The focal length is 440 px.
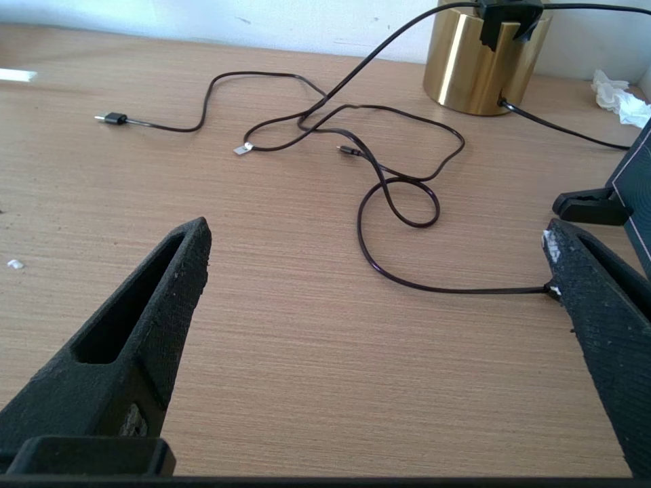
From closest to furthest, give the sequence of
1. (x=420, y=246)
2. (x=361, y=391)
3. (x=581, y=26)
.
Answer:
(x=361, y=391) < (x=420, y=246) < (x=581, y=26)

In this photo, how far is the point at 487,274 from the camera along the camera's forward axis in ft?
1.152

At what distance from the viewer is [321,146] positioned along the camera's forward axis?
0.453 meters

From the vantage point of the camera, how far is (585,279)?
9.6 centimetres

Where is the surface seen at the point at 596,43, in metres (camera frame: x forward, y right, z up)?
(0.536, 0.340, 0.252)

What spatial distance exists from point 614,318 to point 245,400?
23.7cm

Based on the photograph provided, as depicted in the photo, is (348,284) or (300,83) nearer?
(348,284)

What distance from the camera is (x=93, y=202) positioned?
38.7 centimetres

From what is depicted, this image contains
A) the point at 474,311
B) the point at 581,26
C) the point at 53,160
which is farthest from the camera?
the point at 581,26

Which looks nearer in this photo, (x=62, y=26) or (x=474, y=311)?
(x=474, y=311)

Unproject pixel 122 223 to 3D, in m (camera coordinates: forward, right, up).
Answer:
(0.372, -0.168, 0.017)

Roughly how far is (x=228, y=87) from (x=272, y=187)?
0.182 metres

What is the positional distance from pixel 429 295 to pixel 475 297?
0.036 metres

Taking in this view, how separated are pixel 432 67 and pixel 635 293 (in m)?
0.469

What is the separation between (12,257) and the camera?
0.345 meters

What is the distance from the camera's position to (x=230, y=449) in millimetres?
259

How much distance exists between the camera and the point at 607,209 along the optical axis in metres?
0.387

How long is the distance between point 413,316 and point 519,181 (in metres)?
0.200

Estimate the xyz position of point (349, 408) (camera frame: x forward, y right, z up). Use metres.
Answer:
(0.277, 0.015, -0.104)

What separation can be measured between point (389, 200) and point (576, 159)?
0.733ft

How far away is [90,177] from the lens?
40.9 cm

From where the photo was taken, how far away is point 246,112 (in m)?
0.487

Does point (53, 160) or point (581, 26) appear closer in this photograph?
point (53, 160)
